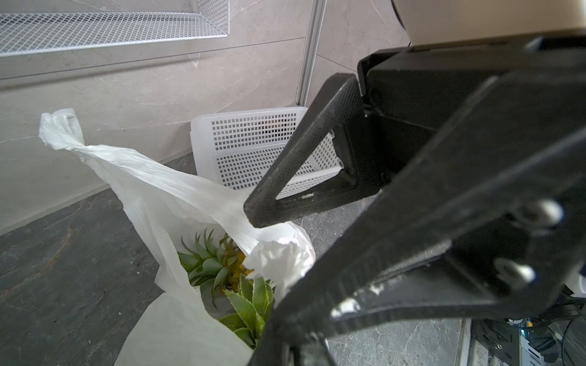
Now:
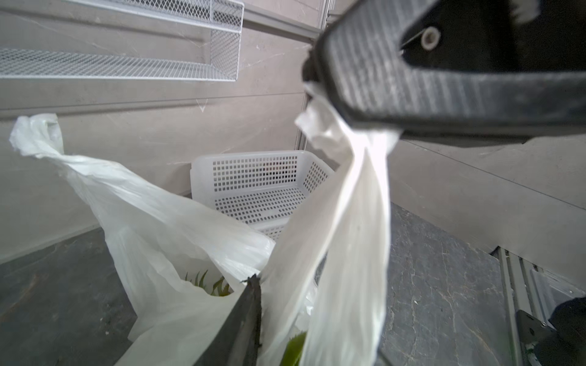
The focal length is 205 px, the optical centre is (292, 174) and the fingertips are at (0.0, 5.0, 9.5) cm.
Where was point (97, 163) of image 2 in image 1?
[118, 151]
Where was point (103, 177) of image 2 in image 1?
[124, 162]
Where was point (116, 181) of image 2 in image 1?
[135, 165]
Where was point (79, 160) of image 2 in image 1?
[102, 149]
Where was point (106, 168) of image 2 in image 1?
[126, 154]
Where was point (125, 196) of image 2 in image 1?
[144, 177]
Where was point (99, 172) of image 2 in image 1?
[121, 157]
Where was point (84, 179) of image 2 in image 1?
[104, 163]
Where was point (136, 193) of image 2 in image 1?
[153, 174]
